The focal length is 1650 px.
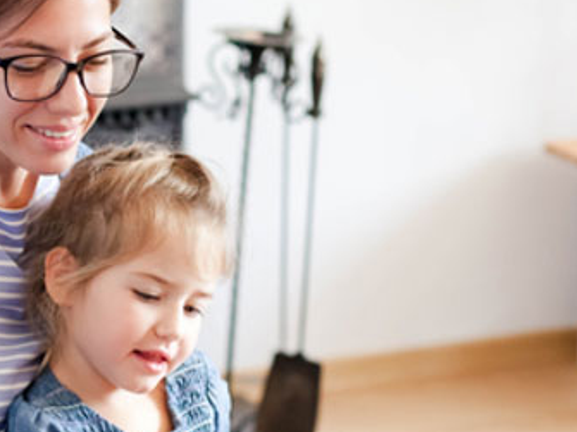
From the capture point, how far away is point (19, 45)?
1430 millimetres

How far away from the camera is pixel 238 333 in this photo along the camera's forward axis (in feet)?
11.1

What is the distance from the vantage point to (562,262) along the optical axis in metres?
3.69

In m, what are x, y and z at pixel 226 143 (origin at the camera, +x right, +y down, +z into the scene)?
(-0.12, -0.14, 3.22)

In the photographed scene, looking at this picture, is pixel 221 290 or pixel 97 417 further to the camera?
pixel 221 290

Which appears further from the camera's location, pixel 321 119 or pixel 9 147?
pixel 321 119

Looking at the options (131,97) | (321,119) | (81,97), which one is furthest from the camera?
(321,119)

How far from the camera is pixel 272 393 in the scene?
305 cm

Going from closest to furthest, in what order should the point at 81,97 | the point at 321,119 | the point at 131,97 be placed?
the point at 81,97 < the point at 131,97 < the point at 321,119

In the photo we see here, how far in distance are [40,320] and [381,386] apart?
2.09m

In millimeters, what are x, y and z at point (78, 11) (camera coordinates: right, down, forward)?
(-186, -182, 1446)

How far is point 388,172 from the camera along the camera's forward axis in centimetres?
343

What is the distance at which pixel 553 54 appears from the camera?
11.6ft

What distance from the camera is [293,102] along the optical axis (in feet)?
10.4

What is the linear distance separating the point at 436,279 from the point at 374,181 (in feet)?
0.96

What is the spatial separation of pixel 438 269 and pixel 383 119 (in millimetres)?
380

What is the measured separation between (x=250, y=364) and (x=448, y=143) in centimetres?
62

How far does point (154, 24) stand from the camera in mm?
3160

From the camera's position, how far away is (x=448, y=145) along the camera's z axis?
3481mm

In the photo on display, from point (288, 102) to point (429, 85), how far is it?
14.7 inches

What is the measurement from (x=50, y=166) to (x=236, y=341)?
1947 mm

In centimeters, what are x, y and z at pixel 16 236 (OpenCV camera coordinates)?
(-26, 2, 153)

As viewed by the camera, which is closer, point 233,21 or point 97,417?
point 97,417
